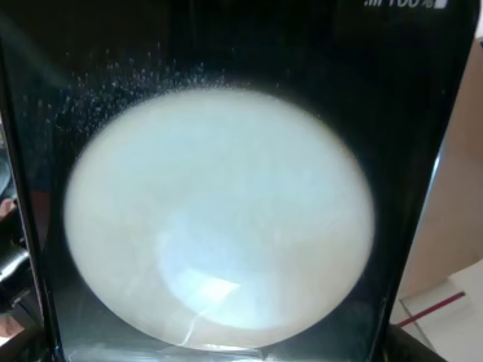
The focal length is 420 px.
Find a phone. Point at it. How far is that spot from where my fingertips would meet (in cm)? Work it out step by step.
Where the fingertips would meet: pixel (211, 346), depth ≈ 9.5 cm
Phone: pixel (339, 40), depth ≈ 6.3 cm
Ahead = object depth − fingertip depth = 6.3 − 9.5 = -3.2 cm
Right of the fingertips ≈ 2.0 cm
Down from the fingertips ≈ -5.7 cm
Total distance = √(ahead² + right² + down²) = √((-3.2)² + 2.0² + (-5.7)²) = 6.8 cm
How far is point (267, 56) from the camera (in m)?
0.064
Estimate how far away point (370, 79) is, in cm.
6.5
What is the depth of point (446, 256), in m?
0.892
